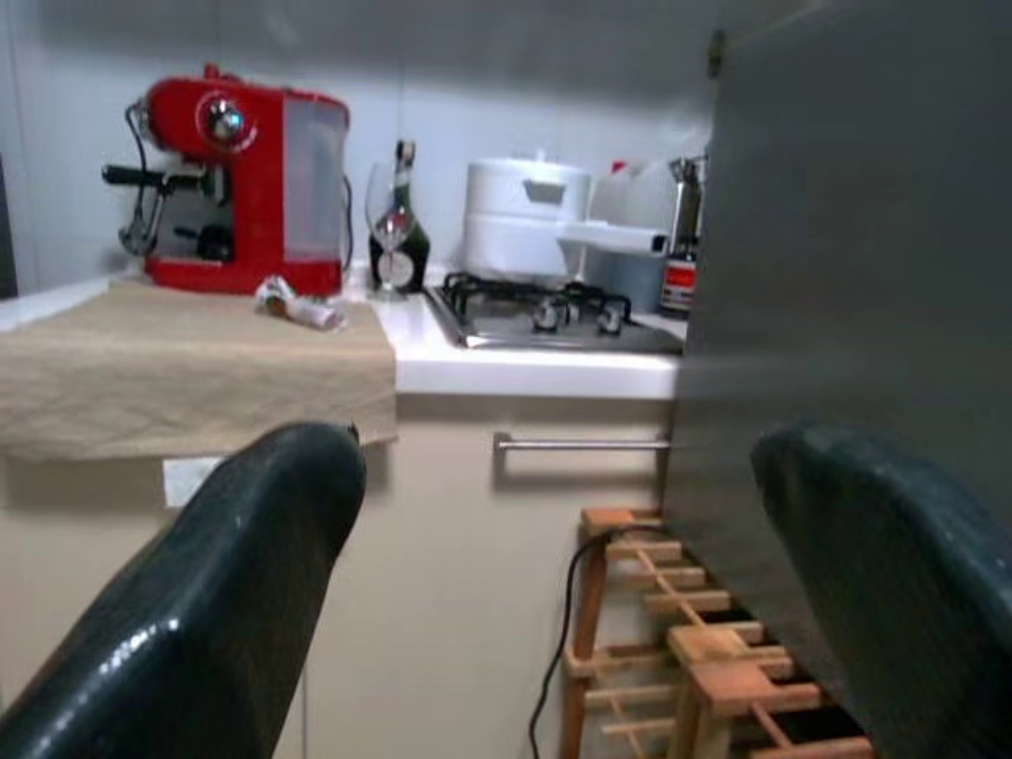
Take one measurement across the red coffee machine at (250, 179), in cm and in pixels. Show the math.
Real size ≈ 32.6 cm
Opposite edges: (103, 176), (345, 182)
Size in the image = sqrt((345 - 103)^2 + (182 - 176)^2) = 242 px
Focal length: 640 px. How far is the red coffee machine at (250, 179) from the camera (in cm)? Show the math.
Depth = focal length * real size / size in the image = 640 * 32.6 / 242 = 86.2 cm
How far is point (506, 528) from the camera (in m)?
0.70
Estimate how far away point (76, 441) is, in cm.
54.1
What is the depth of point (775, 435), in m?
0.10
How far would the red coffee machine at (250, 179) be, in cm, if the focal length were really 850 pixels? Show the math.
Depth = focal length * real size / size in the image = 850 * 32.6 / 242 = 114.5 cm
